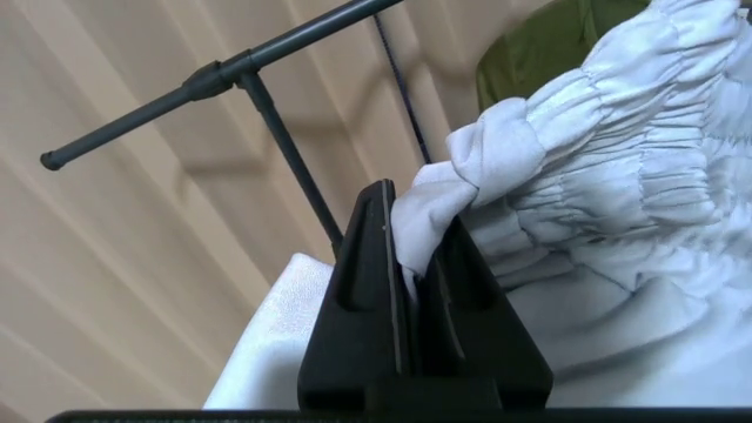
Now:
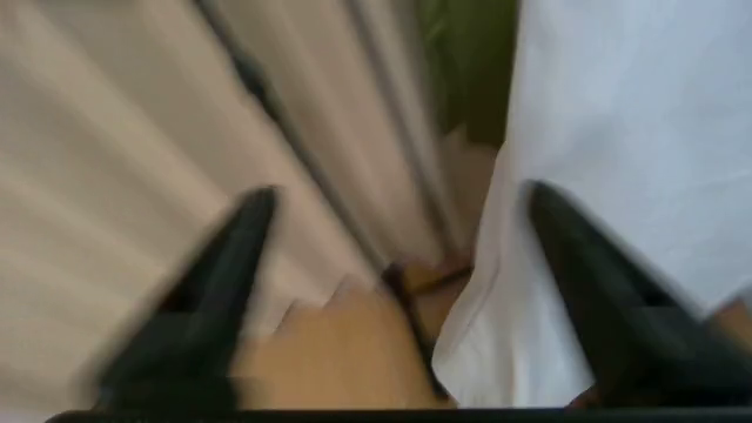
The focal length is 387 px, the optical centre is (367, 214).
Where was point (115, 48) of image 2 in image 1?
[248, 205]
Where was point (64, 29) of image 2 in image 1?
[217, 193]
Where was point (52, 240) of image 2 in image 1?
[159, 343]
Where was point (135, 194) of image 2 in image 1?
[233, 313]
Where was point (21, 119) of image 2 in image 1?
[168, 247]
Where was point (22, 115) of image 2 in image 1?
[170, 245]
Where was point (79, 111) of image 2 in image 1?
[209, 243]
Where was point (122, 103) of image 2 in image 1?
[243, 246]
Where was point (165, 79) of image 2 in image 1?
[279, 227]
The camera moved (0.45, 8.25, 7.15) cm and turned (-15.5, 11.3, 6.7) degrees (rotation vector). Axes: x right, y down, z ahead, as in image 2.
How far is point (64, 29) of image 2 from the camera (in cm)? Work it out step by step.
Same point in image 1: (217, 193)
Lens distortion: small
Without the rotation = (217, 193) rotated by (15.5, -11.3, -6.7) degrees = (101, 101)
Parallax in y = 101 − 29 = 72 px
Pixels from centre = 101 − 214 = -113 px
Depth = (focal length × move down − pixels from centre × move ahead) ÷ parallax = (387 × 8.25 − (-113) × 7.15) ÷ 72 = (3192.75 − (-807.95)) ÷ 72 = 4000.7 ÷ 72 = 55.6 cm
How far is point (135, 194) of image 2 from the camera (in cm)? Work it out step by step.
Same point in image 1: (233, 313)
Lens distortion: small
Without the rotation = (233, 313) rotated by (15.5, -11.3, -6.7) degrees = (155, 230)
Parallax in y = 230 − 194 = 36 px
Pixels from centre = 230 − 214 = 16 px
Depth = (focal length × move down − pixels from centre × move ahead) ÷ parallax = (387 × 8.25 − 16 × 7.15) ÷ 36 = (3192.75 − 114.4) ÷ 36 = 3078.35 ÷ 36 = 85.5 cm
